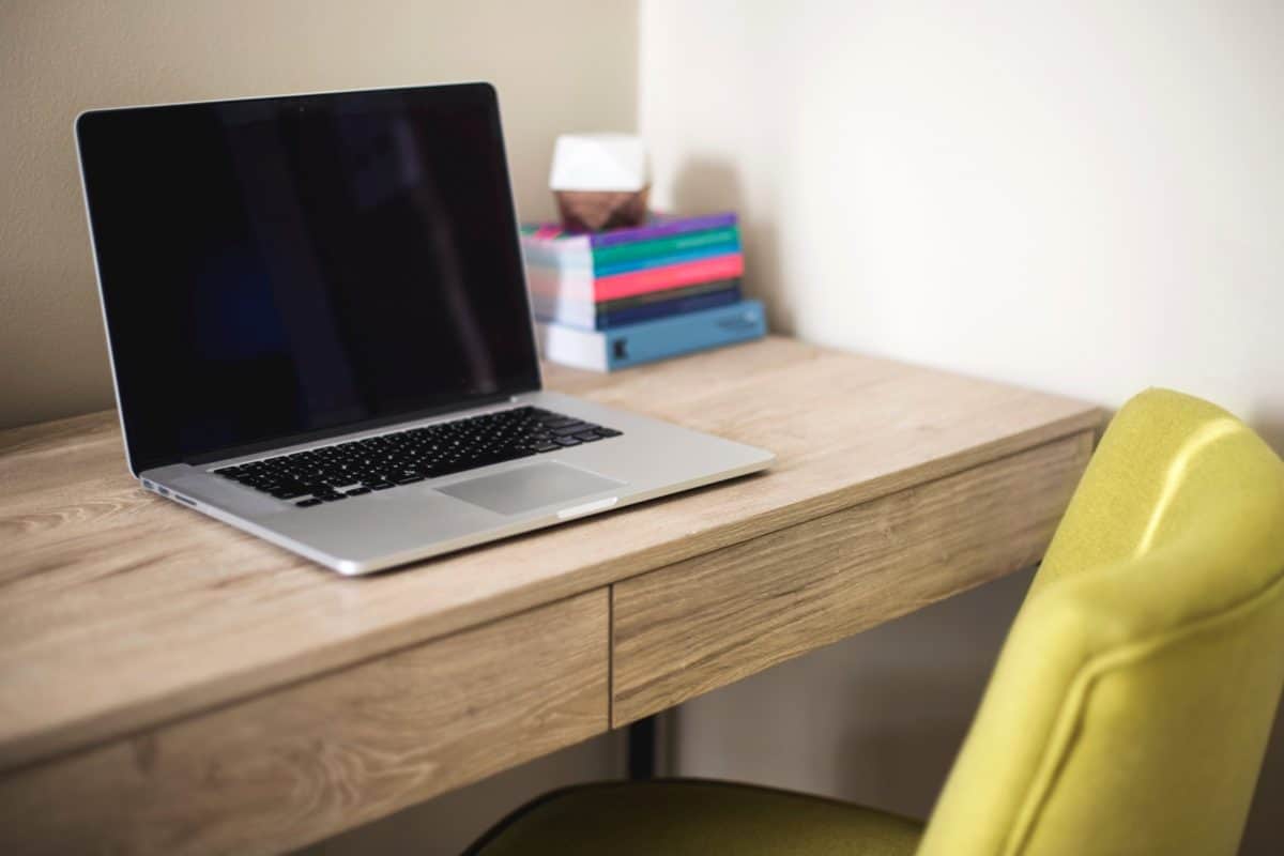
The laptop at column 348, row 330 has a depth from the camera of 1453 millimetres.
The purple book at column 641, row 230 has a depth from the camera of 1665 millimetres.
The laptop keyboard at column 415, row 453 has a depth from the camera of 1400 millimetres.
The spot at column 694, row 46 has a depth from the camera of 1794 millimetres.
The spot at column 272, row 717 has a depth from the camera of 1138 millimetres.
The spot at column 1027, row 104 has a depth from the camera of 1576 millimetres.
